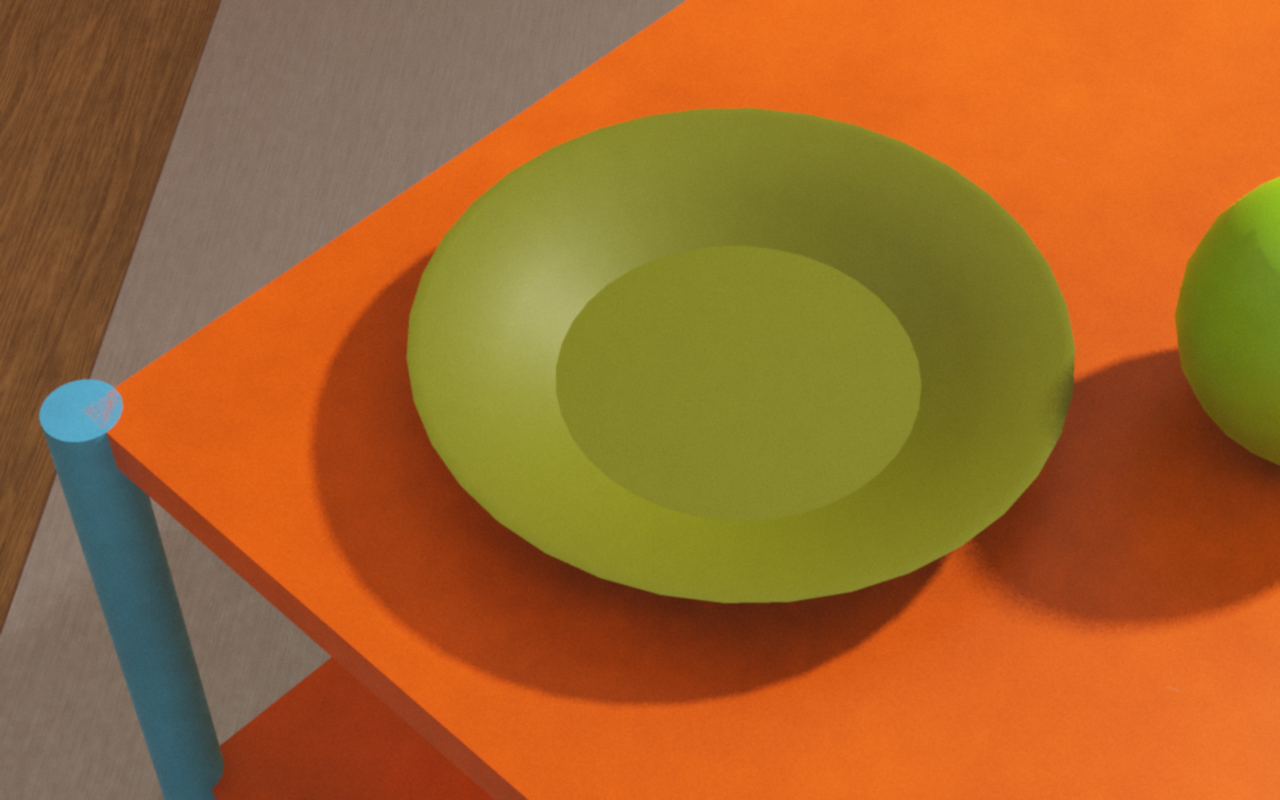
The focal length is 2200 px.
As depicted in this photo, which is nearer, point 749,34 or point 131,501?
point 131,501

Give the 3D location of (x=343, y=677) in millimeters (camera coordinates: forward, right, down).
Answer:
(675, -91, 85)

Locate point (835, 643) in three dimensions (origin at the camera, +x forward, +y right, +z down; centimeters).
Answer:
(48.4, 4.3, 5.4)

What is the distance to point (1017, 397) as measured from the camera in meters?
0.51

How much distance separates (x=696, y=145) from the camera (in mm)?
565

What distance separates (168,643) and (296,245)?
0.26 meters

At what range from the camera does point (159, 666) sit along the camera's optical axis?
596 millimetres

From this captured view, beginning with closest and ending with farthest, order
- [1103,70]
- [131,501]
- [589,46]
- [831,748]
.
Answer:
1. [831,748]
2. [131,501]
3. [1103,70]
4. [589,46]

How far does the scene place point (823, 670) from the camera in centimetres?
47.9

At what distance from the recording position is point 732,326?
54.0 centimetres

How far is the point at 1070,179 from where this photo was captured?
1.902ft

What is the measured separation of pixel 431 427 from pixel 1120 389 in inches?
6.59

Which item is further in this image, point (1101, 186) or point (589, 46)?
point (589, 46)

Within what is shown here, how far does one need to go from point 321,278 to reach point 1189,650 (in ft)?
0.76

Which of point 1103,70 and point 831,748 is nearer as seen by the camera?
point 831,748

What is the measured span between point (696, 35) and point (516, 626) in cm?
20.6

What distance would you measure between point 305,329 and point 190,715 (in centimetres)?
13.6

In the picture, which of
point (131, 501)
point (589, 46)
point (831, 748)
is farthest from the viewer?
point (589, 46)

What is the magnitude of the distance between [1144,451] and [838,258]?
91 mm

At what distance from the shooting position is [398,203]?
575 millimetres

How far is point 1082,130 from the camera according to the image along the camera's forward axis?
0.59m

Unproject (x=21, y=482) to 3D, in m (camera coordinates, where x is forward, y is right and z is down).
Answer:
(1.801, -0.507, 0.068)

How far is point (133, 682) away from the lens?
603 millimetres
